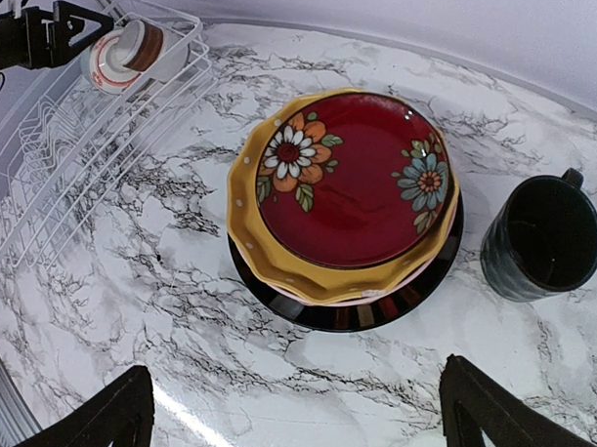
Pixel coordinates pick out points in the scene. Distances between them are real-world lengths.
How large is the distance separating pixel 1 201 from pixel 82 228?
0.348 meters

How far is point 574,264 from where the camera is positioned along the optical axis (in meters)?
0.209

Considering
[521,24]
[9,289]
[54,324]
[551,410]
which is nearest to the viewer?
[551,410]

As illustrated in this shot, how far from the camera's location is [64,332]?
364 mm

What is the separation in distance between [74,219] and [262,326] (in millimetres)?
340

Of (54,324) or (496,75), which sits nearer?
(496,75)

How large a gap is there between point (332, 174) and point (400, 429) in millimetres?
231

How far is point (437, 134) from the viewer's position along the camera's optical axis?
25.3 centimetres

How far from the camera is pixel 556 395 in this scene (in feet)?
0.712

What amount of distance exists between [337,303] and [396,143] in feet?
0.459

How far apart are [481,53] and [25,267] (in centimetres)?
75.2

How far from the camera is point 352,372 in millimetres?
276

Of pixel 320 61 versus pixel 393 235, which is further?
pixel 320 61

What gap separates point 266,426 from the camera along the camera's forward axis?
27.4cm

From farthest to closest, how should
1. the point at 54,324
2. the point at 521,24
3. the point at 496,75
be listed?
the point at 54,324 → the point at 496,75 → the point at 521,24

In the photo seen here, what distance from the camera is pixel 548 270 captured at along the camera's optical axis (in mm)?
252

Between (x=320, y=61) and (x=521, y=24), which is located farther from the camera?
(x=320, y=61)

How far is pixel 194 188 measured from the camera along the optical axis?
1.271ft

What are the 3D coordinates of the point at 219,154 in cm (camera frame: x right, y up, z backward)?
(-9.6, 8.3, -39.6)

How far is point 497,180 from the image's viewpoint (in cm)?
30.2

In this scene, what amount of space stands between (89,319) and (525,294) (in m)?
0.469

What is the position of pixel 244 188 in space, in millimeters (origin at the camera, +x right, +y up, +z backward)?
(-49, 31, -301)

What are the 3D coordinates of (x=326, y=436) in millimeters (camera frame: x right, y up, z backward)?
(26, -190, -259)
